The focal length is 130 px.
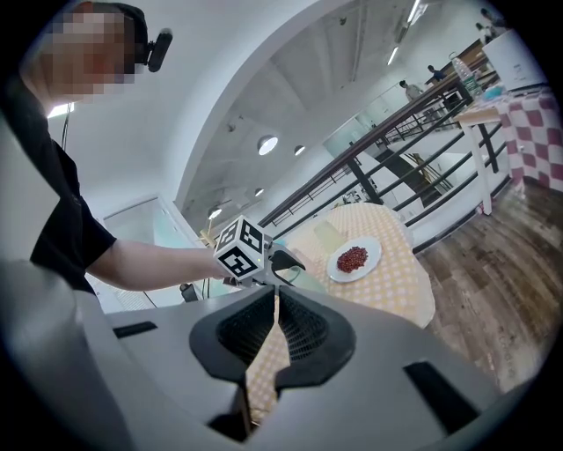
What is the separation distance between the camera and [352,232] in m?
0.423

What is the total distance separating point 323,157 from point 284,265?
265.78 inches

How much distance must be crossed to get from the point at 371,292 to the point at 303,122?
6.829 meters

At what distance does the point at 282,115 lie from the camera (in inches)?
161.45

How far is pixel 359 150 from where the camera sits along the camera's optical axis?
0.786 metres

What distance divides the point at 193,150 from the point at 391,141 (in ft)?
22.959

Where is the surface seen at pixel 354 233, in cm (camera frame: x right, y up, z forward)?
(25.3, -4.2, 41.1)

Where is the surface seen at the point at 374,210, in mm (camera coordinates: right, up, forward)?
(344, 37, 419)

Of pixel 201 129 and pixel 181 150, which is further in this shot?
pixel 181 150

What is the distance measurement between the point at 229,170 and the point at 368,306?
547.5 cm

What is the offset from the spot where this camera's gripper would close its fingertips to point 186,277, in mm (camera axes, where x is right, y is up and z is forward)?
(-178, -58, 116)

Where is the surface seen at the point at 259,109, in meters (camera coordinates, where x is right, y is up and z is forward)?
(-0.575, 3.263, 3.199)

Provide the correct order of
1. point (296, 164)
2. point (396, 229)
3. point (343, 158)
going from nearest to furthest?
point (396, 229)
point (343, 158)
point (296, 164)

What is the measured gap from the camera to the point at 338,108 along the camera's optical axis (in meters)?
4.438

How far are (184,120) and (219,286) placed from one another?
238.0cm

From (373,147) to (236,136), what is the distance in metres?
6.379

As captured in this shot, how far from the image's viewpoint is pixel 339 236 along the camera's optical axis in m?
0.409

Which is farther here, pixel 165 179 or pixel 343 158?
pixel 165 179

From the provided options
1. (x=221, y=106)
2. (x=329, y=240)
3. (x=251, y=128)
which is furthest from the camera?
(x=251, y=128)

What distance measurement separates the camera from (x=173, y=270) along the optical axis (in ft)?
0.692

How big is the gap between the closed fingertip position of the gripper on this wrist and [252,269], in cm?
11.2

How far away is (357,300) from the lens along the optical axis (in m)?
0.211

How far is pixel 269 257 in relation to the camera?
0.291 m

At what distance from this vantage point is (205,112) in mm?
1040

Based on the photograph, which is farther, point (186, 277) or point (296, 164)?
point (296, 164)

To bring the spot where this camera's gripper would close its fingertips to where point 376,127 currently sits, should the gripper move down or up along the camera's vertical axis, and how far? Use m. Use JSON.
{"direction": "up", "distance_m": 0.714}

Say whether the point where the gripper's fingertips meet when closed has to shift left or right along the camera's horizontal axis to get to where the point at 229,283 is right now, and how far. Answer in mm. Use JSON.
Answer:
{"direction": "left", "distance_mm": 105}
